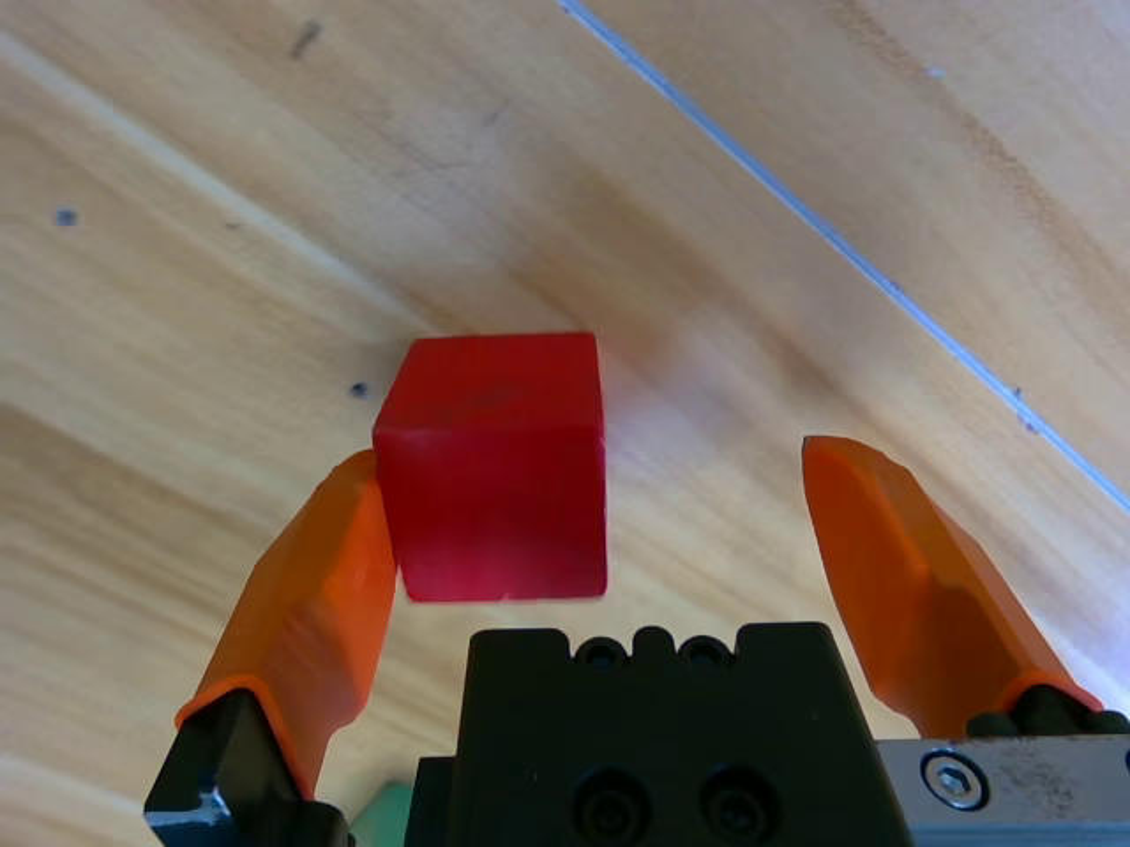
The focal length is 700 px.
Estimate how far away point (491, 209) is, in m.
0.138
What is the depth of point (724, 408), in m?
0.160
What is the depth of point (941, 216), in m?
0.137
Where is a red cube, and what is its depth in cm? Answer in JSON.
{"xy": [488, 433], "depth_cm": 11.7}
